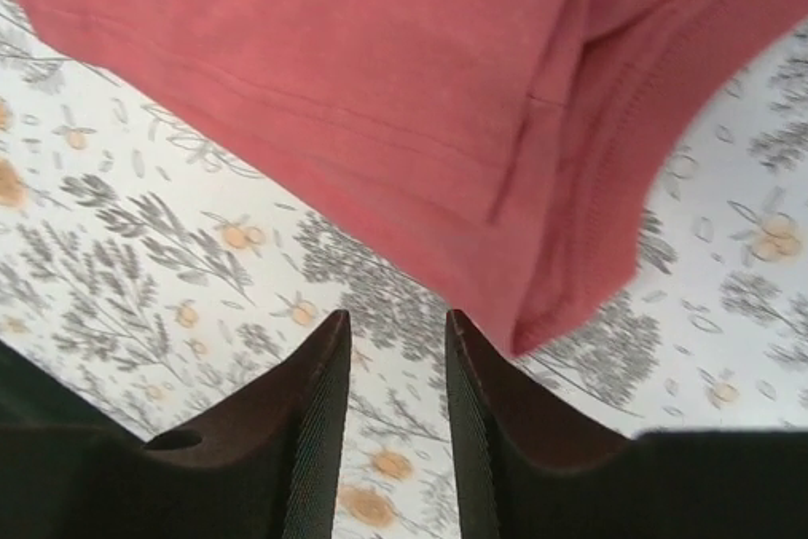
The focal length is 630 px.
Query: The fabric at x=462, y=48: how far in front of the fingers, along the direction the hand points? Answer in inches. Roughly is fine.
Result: The forward distance from the fingertips along the gripper's pointing direction to the fabric at x=462, y=48 is 3 inches.
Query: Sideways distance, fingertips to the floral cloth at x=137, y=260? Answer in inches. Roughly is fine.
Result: To be in line with the floral cloth, the fingertips should slide 5 inches to the left.
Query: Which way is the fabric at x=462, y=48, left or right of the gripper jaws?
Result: Relative to my fingers, the fabric at x=462, y=48 is on my right.
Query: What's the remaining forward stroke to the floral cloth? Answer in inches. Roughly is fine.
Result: In the gripper's forward direction, the gap from the tips to the floral cloth measures 4 inches.
